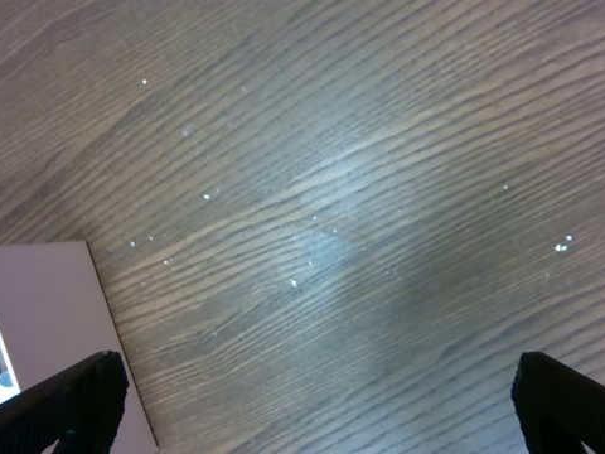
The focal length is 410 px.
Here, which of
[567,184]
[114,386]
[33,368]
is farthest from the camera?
[567,184]

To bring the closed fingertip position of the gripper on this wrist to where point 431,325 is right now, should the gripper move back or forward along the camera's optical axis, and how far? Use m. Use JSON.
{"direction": "forward", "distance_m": 0.210}

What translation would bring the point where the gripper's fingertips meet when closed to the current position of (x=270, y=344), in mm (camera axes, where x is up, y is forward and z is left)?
(-59, 232, 28)

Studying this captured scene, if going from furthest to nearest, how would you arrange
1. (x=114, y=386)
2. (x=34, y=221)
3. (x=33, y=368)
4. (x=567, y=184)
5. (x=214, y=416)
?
(x=34, y=221) → (x=214, y=416) → (x=567, y=184) → (x=33, y=368) → (x=114, y=386)

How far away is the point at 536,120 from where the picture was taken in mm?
290

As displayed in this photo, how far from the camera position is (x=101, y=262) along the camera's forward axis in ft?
1.156

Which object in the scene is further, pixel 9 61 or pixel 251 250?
pixel 9 61

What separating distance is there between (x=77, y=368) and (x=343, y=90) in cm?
27.8

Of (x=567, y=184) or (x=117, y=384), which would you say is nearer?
(x=117, y=384)

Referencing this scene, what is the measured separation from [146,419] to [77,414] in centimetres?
30.4

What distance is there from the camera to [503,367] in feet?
0.973

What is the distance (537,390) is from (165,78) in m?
0.341

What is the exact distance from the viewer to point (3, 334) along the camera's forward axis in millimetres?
250

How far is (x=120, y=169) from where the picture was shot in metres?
0.348

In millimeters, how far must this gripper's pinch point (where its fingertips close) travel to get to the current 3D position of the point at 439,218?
235

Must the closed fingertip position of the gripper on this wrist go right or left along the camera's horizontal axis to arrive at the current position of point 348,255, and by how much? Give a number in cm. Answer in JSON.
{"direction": "right", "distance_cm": 3.3}

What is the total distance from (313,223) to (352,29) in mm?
153

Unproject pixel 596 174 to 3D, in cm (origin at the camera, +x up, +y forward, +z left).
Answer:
(3.7, 28.3, -21.0)

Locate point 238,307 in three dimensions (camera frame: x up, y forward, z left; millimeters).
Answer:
(-64, 332, 51)

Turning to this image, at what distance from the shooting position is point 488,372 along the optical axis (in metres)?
0.299

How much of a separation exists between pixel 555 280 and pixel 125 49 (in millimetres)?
386

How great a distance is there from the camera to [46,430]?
0.071 metres

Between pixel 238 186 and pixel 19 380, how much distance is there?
191 mm

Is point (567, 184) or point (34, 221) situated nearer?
point (567, 184)

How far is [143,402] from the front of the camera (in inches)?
13.68

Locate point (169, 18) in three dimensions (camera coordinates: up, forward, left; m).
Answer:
(0.173, 0.338, 0.110)

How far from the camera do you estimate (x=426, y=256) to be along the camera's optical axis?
30.5 centimetres
